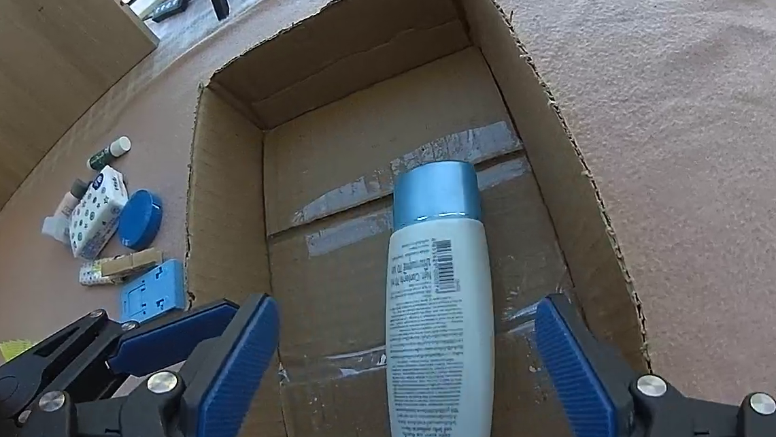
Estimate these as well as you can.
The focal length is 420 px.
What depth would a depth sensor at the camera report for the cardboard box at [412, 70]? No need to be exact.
approximately 0.25 m
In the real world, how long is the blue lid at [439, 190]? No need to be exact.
approximately 0.04 m
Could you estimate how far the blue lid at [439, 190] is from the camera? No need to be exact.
approximately 0.18 m
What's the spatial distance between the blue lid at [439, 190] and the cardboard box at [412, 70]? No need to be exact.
approximately 0.10 m
